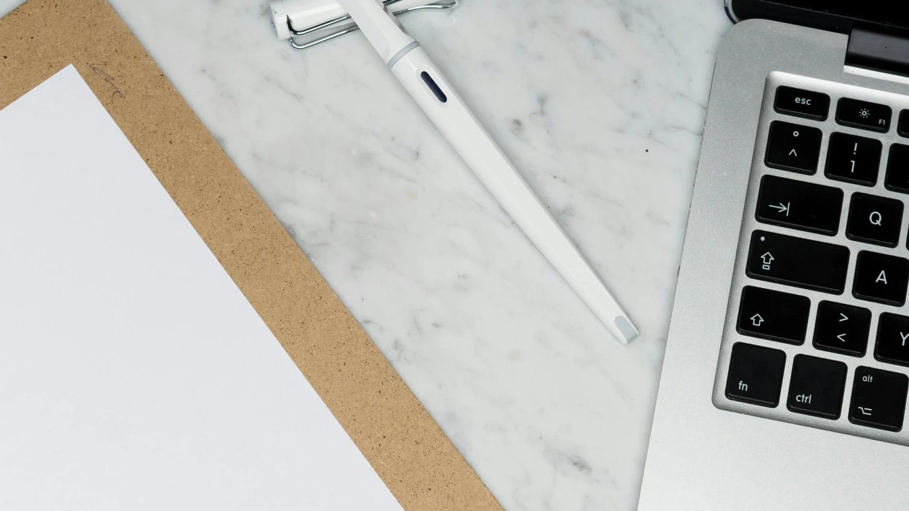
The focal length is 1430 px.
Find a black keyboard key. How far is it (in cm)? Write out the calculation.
Position in the image: (796, 262)
Opposite edges: (749, 250), (846, 273)
Span in pixels = √((846 − 749)² + (273 − 250)²) = 100 px
True span ≈ 2.9 cm
Distance from the camera = focal length × true span ÷ span in pixels = 1430 × 2.9 ÷ 100 = 41.5 cm
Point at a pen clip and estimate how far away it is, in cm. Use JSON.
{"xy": [387, 4], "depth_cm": 44.9}
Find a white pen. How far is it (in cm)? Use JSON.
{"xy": [465, 135], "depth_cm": 43.8}
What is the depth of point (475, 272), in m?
0.440
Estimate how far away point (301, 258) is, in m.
0.436
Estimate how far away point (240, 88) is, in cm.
44.8
